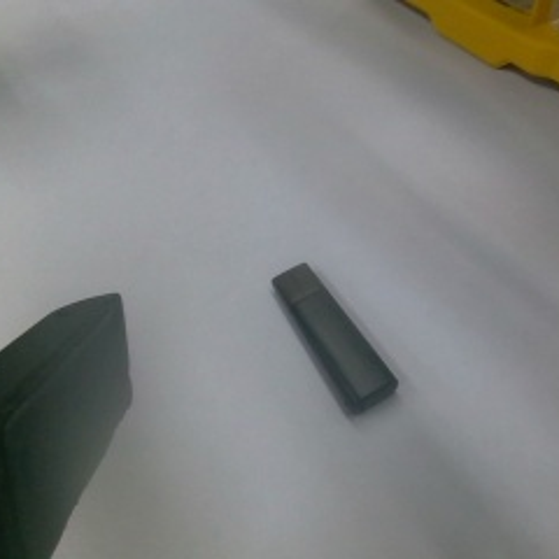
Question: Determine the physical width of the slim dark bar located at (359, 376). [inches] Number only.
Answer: 0.7

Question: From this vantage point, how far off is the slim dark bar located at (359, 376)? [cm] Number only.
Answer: 16.7

